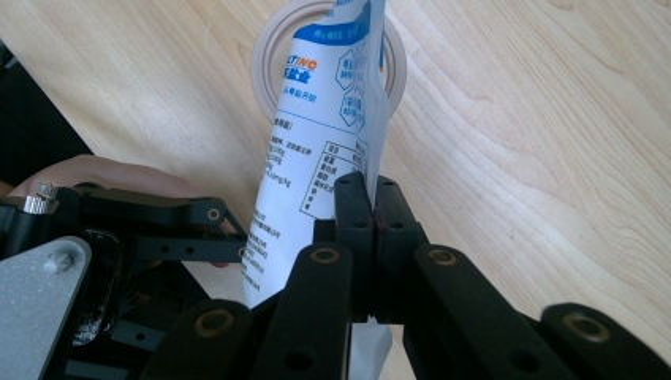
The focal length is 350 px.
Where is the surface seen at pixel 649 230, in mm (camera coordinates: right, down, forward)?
(250, 32, 271)

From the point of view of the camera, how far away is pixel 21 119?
0.291 meters

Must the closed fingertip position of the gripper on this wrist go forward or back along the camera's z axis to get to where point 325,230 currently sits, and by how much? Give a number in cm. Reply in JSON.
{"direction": "back", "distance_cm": 1.9}

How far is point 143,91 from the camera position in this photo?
0.262 m

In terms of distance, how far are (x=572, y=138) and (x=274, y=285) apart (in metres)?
0.260

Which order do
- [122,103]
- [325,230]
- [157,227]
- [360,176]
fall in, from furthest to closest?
[122,103]
[157,227]
[360,176]
[325,230]

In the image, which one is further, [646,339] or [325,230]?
[646,339]

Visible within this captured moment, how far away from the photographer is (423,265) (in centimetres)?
7.1

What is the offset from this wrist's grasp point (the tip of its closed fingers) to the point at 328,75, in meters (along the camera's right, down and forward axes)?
(-0.011, -0.048, 0.011)

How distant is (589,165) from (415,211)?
143 mm

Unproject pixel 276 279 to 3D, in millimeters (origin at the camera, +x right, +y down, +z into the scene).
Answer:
(-23, 36, 137)

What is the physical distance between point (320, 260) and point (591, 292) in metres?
0.294

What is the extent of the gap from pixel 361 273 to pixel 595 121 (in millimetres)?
282

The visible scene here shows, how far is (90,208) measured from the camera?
135mm

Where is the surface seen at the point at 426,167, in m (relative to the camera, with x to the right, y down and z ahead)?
(0.071, -0.018, 0.267)

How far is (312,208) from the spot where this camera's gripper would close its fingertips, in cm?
2.7

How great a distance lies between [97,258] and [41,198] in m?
0.029

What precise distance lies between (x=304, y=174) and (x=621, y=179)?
27.5cm

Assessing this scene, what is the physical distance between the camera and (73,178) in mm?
166

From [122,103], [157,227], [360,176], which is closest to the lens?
[360,176]

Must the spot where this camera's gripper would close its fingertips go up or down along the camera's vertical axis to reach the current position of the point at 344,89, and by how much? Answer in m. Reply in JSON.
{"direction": "up", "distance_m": 0.042}

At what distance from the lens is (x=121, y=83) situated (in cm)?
26.2

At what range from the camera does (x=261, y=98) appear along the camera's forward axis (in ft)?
0.564

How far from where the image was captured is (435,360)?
0.065 meters

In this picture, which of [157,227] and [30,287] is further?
[157,227]

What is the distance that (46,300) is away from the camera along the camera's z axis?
0.103 m

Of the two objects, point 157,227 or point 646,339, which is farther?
point 646,339
